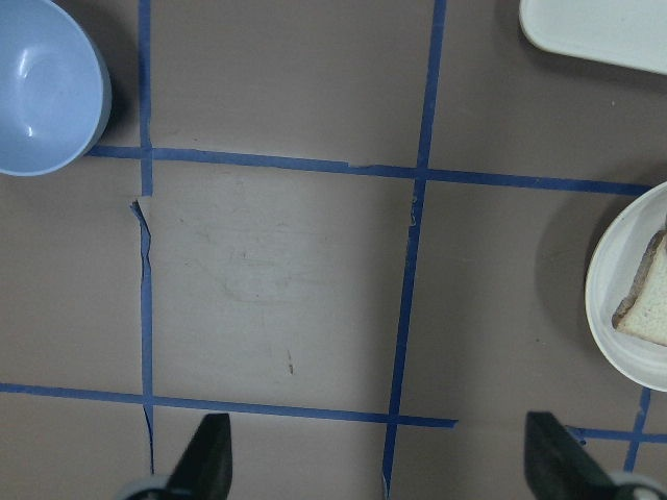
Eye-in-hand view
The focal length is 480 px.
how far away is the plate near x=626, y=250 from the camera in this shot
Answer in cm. 42.8 cm
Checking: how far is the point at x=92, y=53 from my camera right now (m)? 0.352 m
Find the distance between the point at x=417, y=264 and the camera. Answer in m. 0.439 m
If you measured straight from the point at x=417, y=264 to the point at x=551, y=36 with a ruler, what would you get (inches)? 8.6 in
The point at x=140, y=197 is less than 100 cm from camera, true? yes
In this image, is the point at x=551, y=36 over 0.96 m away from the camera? no
